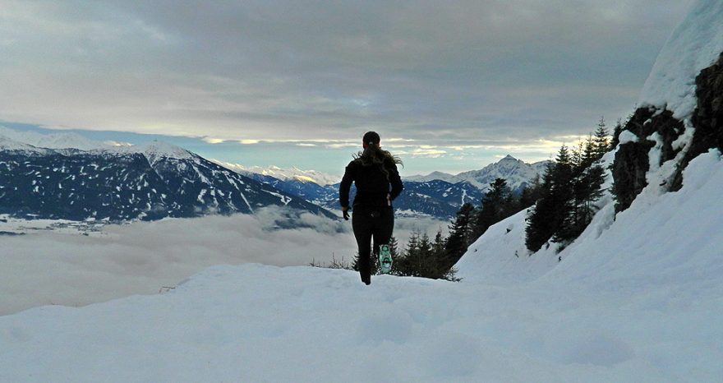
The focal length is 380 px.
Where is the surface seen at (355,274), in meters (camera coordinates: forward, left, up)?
(9.26, 0.15, -2.01)

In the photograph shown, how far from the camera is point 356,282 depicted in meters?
7.93

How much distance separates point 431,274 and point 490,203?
48451 mm

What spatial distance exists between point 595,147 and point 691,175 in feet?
186

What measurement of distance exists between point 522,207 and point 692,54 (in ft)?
165

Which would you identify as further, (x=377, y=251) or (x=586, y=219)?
(x=586, y=219)

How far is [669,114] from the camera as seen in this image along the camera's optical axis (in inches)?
500

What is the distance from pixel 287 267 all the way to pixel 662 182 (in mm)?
11299

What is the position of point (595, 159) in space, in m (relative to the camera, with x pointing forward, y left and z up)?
(51.03, -31.00, 4.30)

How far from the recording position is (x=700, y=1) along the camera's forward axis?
13.3 m

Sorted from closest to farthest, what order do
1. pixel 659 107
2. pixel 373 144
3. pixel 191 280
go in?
pixel 373 144, pixel 191 280, pixel 659 107

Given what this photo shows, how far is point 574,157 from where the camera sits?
4819 centimetres

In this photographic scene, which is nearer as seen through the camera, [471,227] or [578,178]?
[578,178]

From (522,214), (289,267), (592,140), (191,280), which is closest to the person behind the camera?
(191,280)

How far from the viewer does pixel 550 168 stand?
41.9m

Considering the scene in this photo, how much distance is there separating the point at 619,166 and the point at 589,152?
138 ft

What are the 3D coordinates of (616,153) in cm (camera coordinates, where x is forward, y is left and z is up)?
(1644, -1090, 163)

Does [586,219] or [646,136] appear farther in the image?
[586,219]

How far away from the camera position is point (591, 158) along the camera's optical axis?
51.4 meters

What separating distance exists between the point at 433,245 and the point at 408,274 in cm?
2108

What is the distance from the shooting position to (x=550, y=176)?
41094 millimetres

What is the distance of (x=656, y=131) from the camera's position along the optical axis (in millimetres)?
13391

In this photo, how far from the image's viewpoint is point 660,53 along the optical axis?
13758 mm
